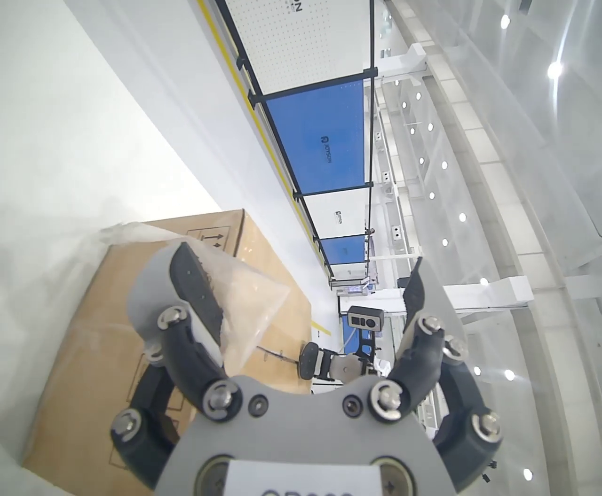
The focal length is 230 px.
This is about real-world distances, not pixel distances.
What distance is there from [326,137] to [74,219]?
259.3 cm

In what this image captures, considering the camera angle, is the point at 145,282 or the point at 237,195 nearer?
the point at 145,282

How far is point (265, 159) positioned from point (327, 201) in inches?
51.10

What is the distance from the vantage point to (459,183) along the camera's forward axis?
5225 millimetres

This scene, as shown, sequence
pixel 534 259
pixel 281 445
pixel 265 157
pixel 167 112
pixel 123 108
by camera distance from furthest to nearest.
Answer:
pixel 534 259, pixel 265 157, pixel 167 112, pixel 123 108, pixel 281 445

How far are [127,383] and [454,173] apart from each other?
6.629 metres

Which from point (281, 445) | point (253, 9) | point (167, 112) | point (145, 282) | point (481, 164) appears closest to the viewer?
point (281, 445)

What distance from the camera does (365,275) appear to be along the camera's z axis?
5643mm

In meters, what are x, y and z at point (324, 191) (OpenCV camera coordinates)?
(0.283, -0.825, 3.232)

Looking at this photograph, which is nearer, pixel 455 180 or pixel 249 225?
pixel 249 225

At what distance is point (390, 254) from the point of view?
6389mm

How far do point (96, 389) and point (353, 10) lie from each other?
2316 mm

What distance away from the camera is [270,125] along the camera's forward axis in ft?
7.798

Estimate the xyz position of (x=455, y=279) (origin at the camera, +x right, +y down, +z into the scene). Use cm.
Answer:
(375.3, 78.2, 554.8)

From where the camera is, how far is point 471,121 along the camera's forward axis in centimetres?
461.6

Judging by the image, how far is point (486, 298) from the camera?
451.7cm

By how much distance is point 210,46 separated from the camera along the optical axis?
150.5 cm

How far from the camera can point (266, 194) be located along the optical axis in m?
2.350

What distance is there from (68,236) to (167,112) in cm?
124.9

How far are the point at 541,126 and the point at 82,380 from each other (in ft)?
17.611

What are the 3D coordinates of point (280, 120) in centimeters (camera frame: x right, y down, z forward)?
(-26.4, -133.9, 232.0)

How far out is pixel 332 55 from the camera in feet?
5.799
